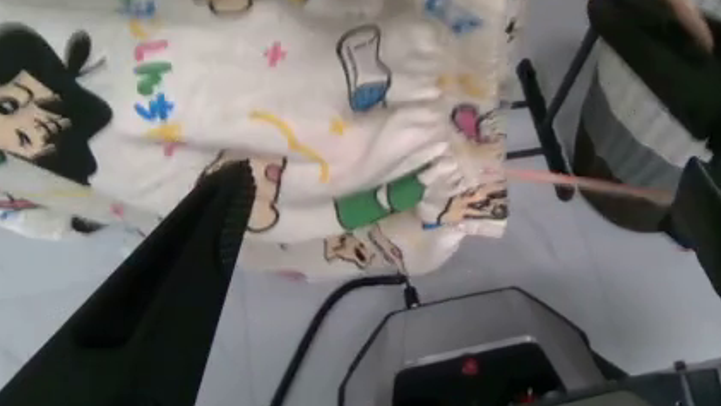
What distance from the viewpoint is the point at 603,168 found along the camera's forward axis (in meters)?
1.133

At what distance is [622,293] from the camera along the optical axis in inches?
47.12

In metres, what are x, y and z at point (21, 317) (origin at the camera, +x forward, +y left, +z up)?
(1.187, 0.674, -0.230)

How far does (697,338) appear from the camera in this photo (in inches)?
45.73

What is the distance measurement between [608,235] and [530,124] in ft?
1.096

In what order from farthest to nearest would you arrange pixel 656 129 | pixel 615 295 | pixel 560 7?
pixel 560 7
pixel 615 295
pixel 656 129

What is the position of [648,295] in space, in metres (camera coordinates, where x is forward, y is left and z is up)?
(1.195, -0.655, -0.211)

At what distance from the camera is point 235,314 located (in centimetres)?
119.6

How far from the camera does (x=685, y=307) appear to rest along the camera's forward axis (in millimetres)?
1185

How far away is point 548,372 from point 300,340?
1.685 feet

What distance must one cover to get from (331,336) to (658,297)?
0.738m

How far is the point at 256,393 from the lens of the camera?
1140mm

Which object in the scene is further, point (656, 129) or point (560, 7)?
point (560, 7)

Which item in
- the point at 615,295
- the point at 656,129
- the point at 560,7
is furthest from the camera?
the point at 560,7

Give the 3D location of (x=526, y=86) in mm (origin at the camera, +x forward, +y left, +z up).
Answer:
(1361, -423, 295)

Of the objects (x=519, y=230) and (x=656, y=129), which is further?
(x=519, y=230)

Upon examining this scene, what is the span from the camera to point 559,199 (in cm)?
127.4

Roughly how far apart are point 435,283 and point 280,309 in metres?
0.336

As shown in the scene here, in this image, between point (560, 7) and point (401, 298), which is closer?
point (401, 298)

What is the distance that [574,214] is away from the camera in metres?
1.262

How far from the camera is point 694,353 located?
1145 millimetres

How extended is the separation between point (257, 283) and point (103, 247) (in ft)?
1.085

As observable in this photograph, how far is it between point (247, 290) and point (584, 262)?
0.753m
